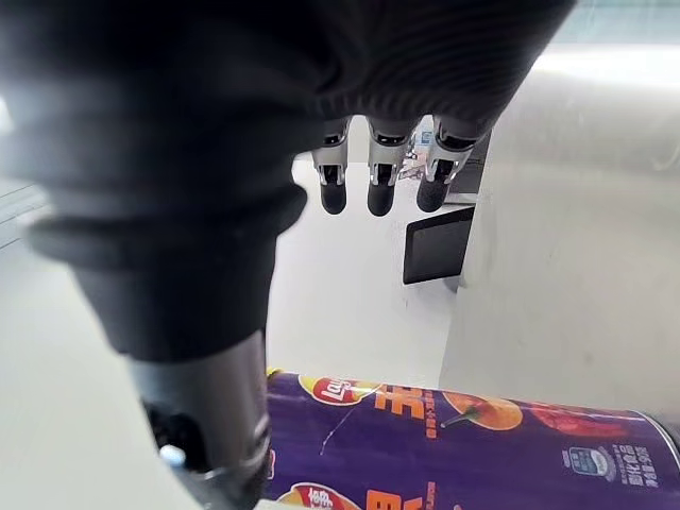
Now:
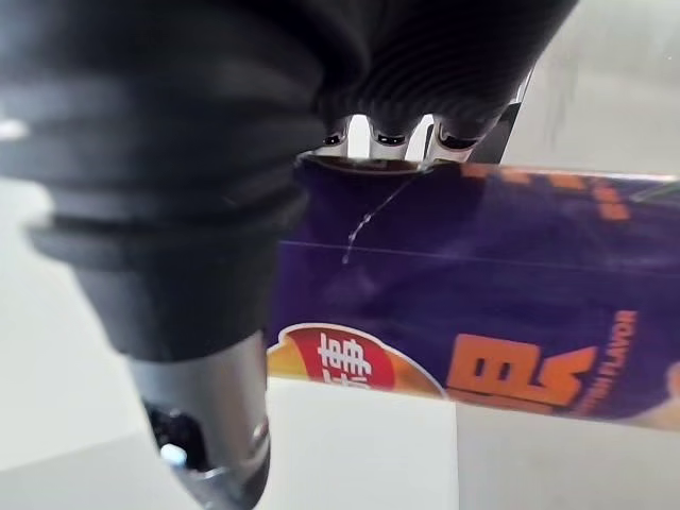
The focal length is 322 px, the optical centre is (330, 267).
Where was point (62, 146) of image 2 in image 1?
on the gripper
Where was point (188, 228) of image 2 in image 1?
on the gripper
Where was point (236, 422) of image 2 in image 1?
on the gripper
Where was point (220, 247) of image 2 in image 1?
on the gripper
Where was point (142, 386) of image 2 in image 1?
on the gripper
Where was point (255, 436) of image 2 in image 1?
on the gripper
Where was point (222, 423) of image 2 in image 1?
on the gripper
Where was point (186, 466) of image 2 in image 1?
on the gripper
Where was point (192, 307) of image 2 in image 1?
on the gripper
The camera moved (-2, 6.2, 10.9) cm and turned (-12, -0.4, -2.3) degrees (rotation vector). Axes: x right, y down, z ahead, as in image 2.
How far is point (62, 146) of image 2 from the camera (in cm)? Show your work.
Same point in image 1: it moves with the camera, so can't triangulate
Estimated depth: about 4.3 cm
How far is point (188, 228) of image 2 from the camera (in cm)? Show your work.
Same point in image 1: it moves with the camera, so can't triangulate
Estimated depth: about 4.9 cm
